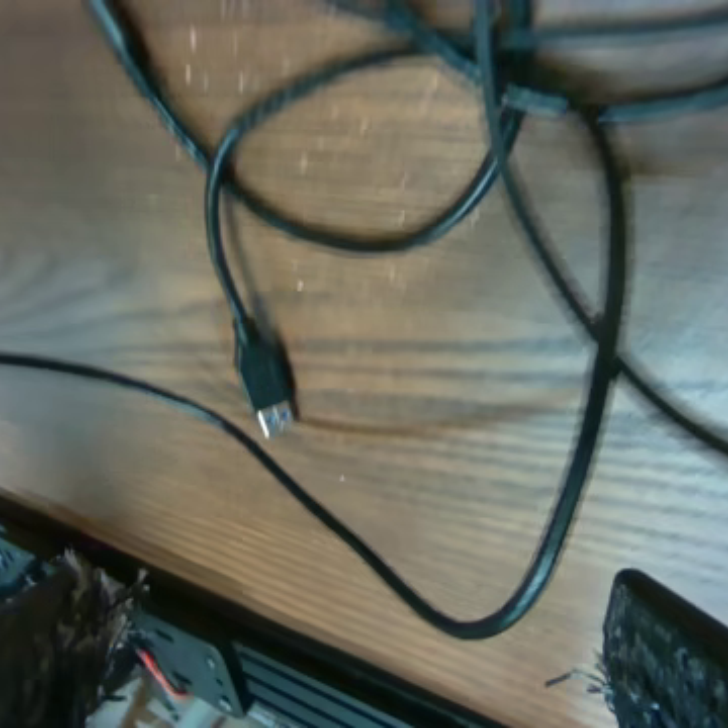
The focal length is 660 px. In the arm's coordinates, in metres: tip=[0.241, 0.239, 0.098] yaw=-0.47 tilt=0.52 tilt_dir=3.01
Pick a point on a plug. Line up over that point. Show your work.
Plug: pixel (261, 356)
Spot straight below the gripper: (562, 292)
Error right in the image ≈ -0.099 m
Error up in the image ≈ -0.049 m
Image right, in the arm's axes = (cos(yaw), sin(yaw)) = (cos(-0.47), sin(-0.47)) = (0.892, -0.453)
Image up, in the arm's axes = (-sin(yaw), cos(yaw)) = (0.453, 0.892)
Move = error right * image right + error up * image up = -0.099 * (0.892, -0.453) + (-0.049) * (0.453, 0.892) = (-0.111, 0.001) m
Goal = tip + move = (0.241, 0.239) + (-0.111, 0.001) = (0.130, 0.240) m
Distance to move = sqrt((-0.111)^2 + 0.001^2) = 0.111 m
Already lined up (within 0.02 m)? 0.111 >= 0.02, so no
